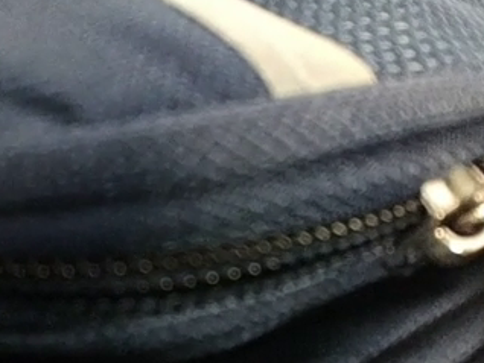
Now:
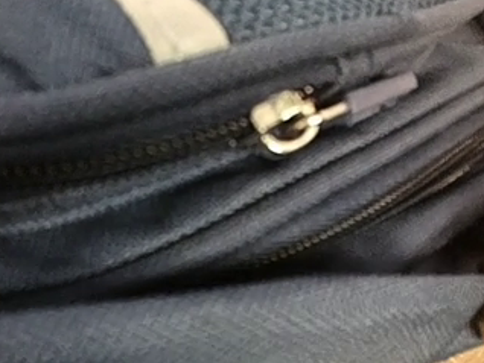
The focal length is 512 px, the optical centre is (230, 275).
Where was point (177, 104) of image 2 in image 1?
on the gripper
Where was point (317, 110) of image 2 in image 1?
moved
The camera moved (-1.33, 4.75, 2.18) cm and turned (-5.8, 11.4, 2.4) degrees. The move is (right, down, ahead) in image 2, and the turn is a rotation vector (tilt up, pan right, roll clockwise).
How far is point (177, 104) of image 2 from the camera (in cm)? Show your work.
In image 1: it moves with the camera, so can't triangulate
Depth by eye ≈ 6.1 cm
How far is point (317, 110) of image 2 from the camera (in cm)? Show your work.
In image 1: it moved, so can't triangulate
Depth by eye ≈ 7.3 cm
